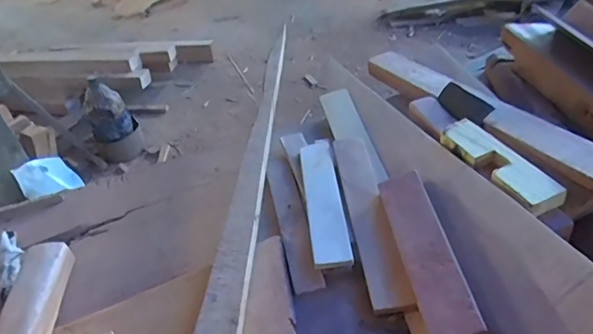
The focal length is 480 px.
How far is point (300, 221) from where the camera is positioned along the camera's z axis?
0.600 meters

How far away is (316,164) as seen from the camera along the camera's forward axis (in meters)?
0.659

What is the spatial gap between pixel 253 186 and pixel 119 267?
0.651ft

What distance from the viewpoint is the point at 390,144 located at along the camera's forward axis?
0.668 meters

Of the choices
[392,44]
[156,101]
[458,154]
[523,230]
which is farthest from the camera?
[392,44]

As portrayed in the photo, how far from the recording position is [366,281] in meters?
0.514

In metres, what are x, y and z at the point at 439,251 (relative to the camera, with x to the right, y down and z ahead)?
(0.147, 0.087, 0.490)

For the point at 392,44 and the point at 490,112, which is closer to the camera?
the point at 490,112

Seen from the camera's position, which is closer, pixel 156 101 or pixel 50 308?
pixel 50 308

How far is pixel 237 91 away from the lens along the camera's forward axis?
7.748 ft

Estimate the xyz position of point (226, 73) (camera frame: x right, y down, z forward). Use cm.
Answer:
(-37.5, -49.9, 254.0)

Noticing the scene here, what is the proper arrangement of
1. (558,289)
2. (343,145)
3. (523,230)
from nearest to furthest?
(558,289)
(523,230)
(343,145)

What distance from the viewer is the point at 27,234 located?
678 mm

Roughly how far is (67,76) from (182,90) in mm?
543

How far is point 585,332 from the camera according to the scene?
387mm

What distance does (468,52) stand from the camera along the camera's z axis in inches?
98.79

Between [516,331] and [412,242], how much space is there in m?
0.130

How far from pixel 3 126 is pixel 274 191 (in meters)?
1.327

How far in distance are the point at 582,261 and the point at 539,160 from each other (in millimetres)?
156

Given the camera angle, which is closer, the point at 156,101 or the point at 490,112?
the point at 490,112

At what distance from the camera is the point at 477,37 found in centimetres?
249.5

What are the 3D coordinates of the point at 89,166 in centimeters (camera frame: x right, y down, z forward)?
(-84.8, -0.1, 195.3)

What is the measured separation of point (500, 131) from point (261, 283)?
1.133 ft
